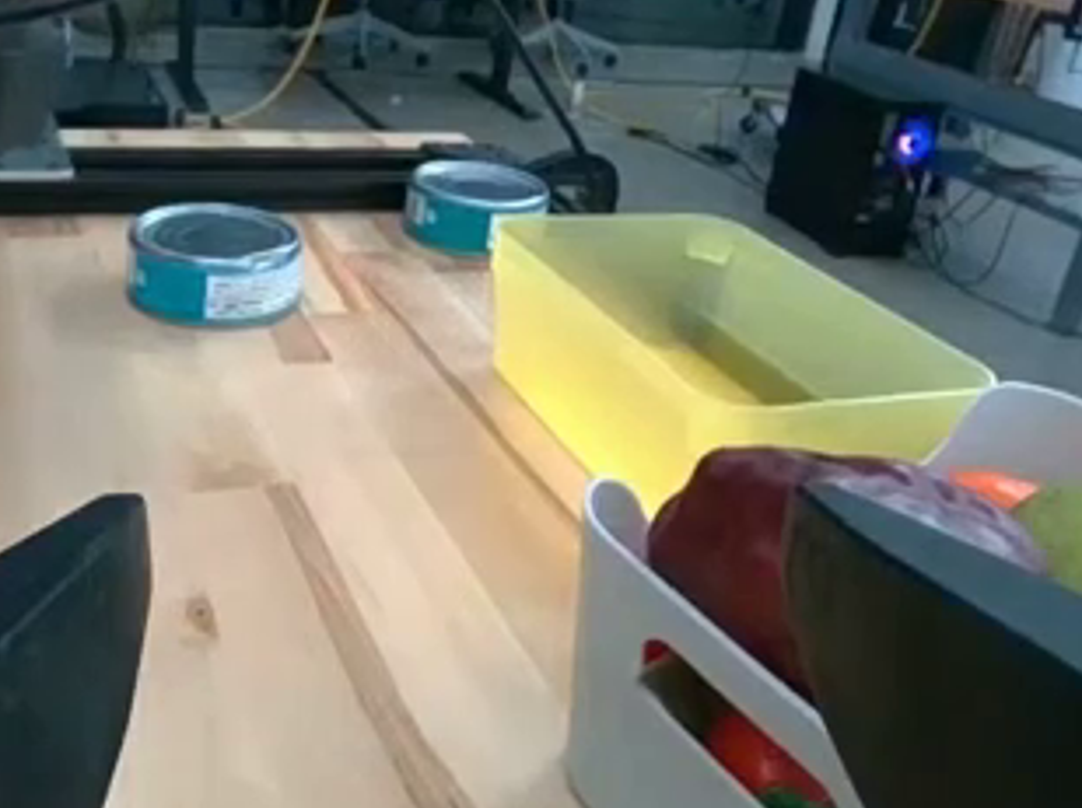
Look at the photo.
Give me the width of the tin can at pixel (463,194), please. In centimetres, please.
It's about 7.9 cm across.
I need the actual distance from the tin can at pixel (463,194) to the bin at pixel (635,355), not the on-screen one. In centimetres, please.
They're about 28.2 cm apart.
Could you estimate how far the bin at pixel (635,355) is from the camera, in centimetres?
That's 39.9 cm.
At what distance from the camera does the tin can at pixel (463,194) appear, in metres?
Its depth is about 0.662 m.
